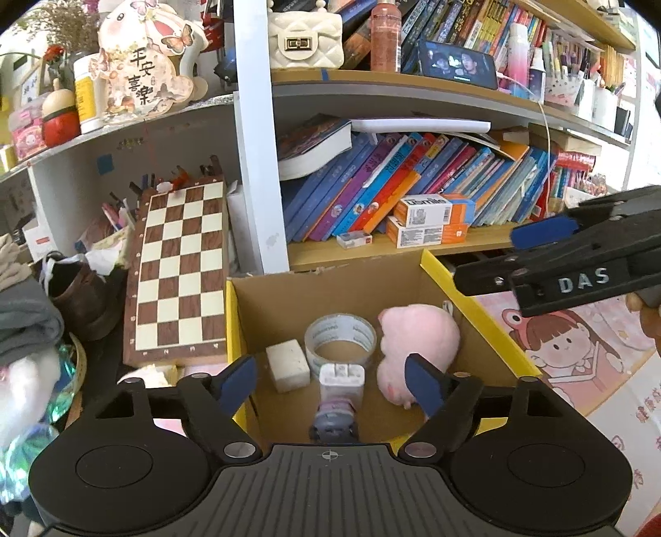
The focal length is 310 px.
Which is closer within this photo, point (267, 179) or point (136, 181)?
point (267, 179)

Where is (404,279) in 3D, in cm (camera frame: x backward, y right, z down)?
(-38.3, 9.2, -0.8)

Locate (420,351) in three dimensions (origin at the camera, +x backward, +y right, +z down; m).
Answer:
(-0.279, 0.084, 0.063)

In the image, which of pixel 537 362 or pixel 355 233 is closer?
pixel 537 362

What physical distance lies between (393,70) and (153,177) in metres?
0.498

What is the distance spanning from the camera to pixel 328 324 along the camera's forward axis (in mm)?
384

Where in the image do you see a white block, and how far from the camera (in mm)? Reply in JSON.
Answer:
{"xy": [288, 366], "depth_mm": 333}

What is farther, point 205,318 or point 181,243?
point 181,243

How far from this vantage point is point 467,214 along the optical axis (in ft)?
1.688

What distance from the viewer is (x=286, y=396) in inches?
13.27

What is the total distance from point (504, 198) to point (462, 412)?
25.47 inches

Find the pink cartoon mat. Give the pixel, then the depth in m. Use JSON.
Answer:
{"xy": [578, 343], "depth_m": 0.370}

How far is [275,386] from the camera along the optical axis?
1.139 ft

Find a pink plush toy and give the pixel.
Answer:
(419, 348)

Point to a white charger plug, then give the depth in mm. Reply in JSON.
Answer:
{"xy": [342, 382], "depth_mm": 293}

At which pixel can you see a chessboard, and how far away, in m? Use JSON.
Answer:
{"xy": [178, 273], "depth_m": 0.373}

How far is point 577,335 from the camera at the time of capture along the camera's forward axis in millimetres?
385

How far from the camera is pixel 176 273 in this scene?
37.3cm

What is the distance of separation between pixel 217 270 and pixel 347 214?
9.90 inches

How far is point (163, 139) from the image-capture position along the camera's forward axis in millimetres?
551

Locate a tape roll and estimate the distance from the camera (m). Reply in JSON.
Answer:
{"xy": [341, 337], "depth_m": 0.402}

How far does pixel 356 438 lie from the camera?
0.246 meters

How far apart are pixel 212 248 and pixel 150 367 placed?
0.583ft
